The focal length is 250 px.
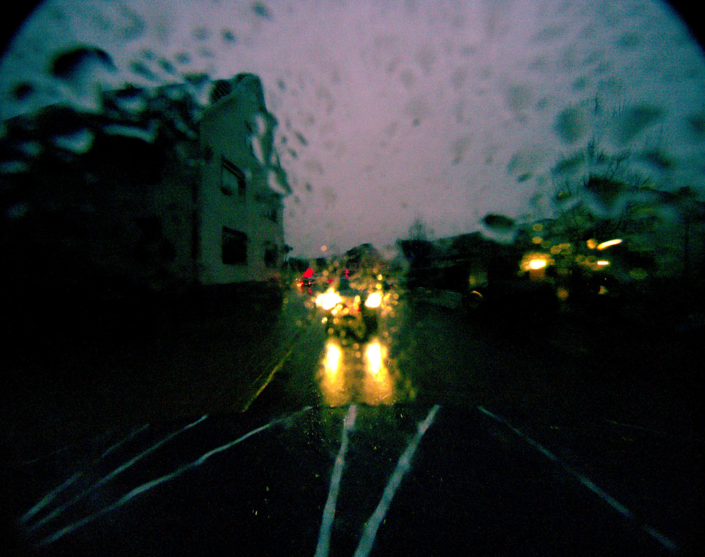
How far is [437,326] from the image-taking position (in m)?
8.75

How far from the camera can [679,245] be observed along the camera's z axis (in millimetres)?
17977

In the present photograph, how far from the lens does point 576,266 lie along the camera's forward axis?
14.0 m

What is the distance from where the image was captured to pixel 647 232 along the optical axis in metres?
19.6

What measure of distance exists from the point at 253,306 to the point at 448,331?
29.0 ft

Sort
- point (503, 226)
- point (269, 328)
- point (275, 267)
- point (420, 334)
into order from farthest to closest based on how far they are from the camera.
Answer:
1. point (503, 226)
2. point (275, 267)
3. point (269, 328)
4. point (420, 334)

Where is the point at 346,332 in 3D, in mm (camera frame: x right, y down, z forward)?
(-236, 1726, 8401)

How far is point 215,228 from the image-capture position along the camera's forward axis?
9.11m

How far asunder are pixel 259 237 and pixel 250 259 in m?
1.66

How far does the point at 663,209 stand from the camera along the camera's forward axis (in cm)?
1868

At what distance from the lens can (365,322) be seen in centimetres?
873

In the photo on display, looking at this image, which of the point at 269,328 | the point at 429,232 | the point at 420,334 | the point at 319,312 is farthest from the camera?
the point at 429,232

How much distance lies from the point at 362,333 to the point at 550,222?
48797 millimetres

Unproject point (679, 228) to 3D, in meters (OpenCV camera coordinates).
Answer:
(23.64, -3.82, 18.00)

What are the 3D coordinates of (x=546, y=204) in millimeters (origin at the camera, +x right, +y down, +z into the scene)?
(5566, -2219, 7170)

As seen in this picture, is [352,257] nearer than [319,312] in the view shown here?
No

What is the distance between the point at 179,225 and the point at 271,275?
243 inches

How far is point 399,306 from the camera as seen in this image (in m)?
14.7

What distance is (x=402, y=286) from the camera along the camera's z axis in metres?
34.4

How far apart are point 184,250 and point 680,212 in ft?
102

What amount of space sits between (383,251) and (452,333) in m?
68.5

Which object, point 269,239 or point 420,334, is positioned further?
point 269,239

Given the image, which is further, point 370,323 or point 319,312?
point 319,312
